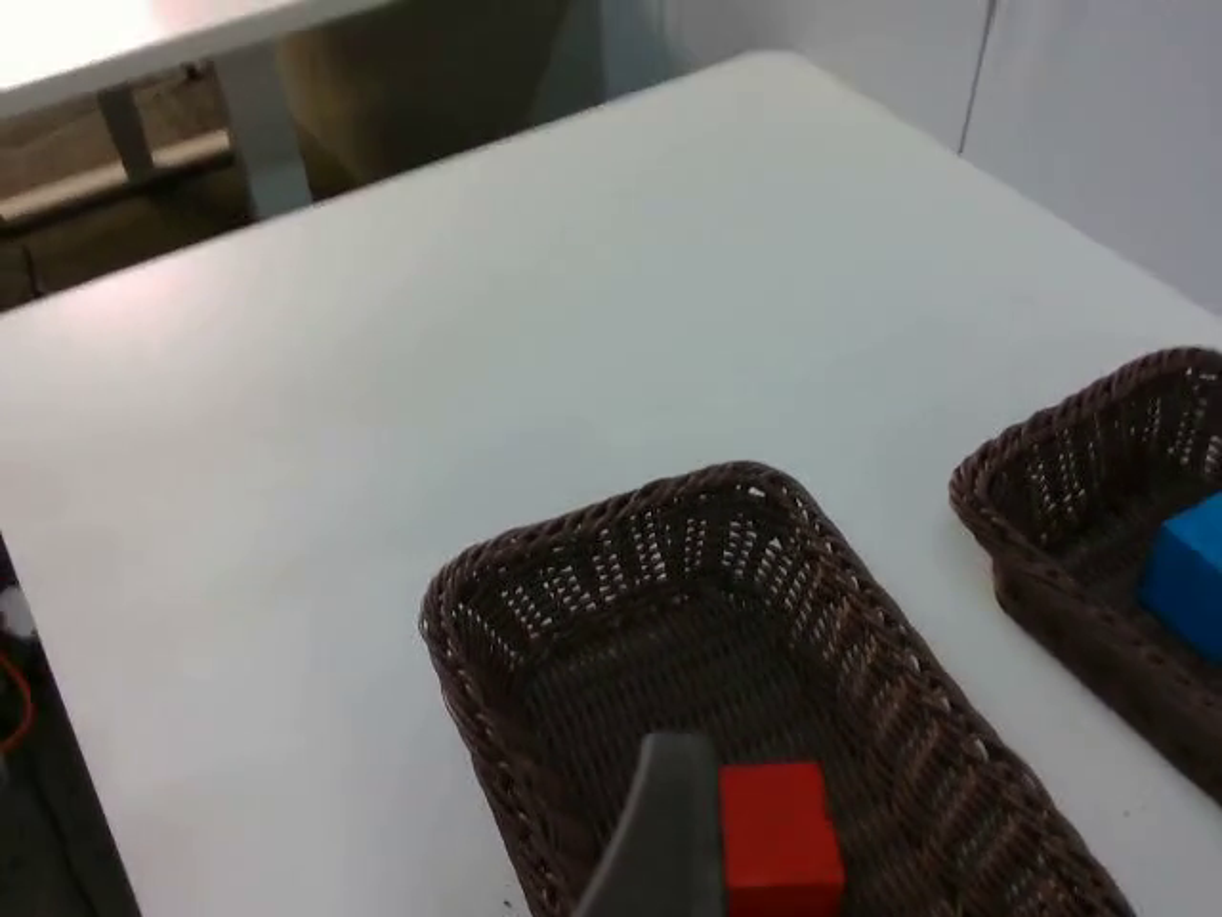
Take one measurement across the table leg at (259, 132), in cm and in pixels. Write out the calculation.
True size ≈ 6.2 cm
Endpoints: (233, 139), (292, 124)
Apparent size = √((292 − 233)² + (139 − 124)²) = 61 px
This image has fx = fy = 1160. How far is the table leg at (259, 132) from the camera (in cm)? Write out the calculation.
Depth = focal length × true size / apparent size = 1160 × 6.2 / 61 = 117.9 cm
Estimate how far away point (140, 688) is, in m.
0.561
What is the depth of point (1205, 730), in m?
0.466
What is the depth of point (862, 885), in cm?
47.4
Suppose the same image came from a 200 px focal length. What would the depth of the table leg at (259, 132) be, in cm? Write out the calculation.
Depth = focal length × true size / apparent size = 200 × 6.2 / 61 = 20.3 cm
